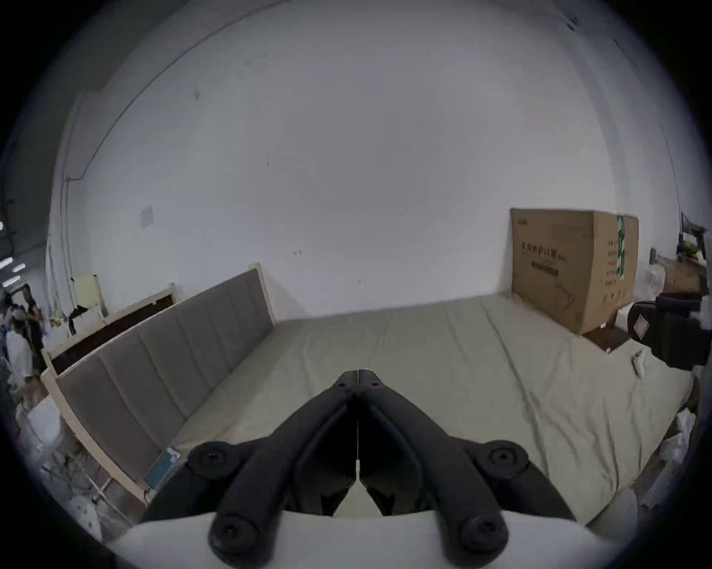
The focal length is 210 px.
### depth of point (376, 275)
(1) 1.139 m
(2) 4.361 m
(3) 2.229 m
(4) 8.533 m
1

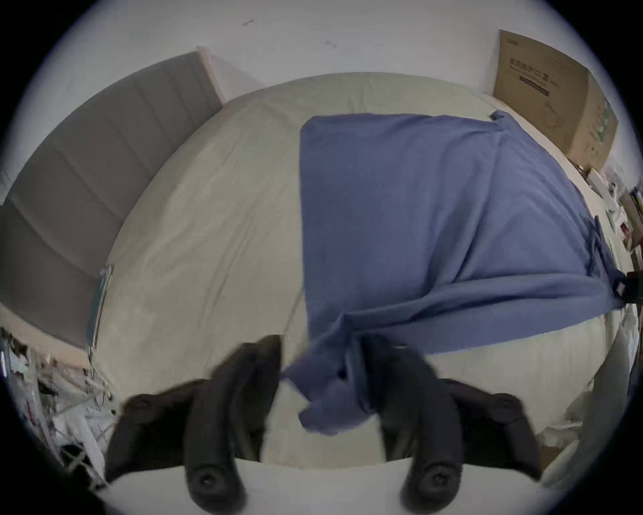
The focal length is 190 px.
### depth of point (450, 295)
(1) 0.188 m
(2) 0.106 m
2

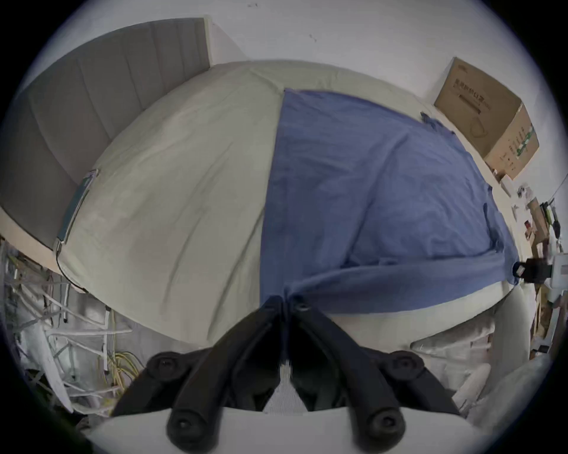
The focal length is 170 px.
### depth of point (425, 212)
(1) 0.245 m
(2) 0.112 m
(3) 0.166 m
3

